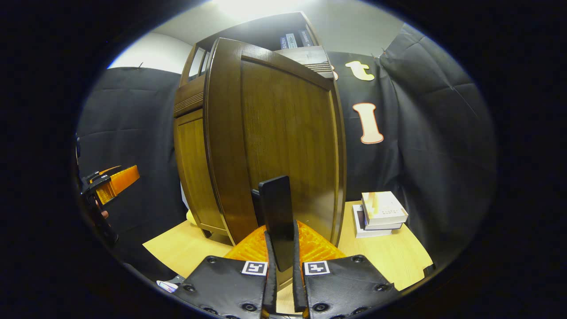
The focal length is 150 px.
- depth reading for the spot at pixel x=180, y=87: 386 millimetres
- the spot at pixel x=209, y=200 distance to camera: 438 millimetres
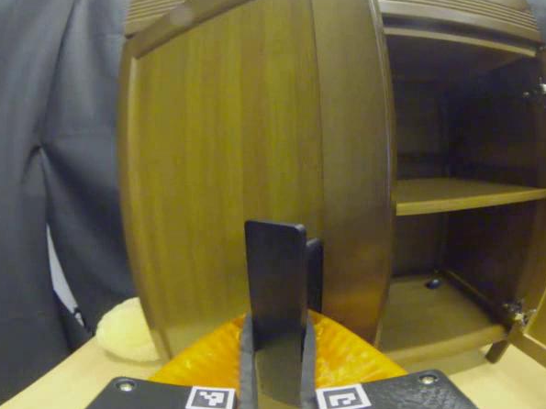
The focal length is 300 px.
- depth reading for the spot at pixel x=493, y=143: 416 millimetres
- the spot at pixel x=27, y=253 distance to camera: 603 millimetres
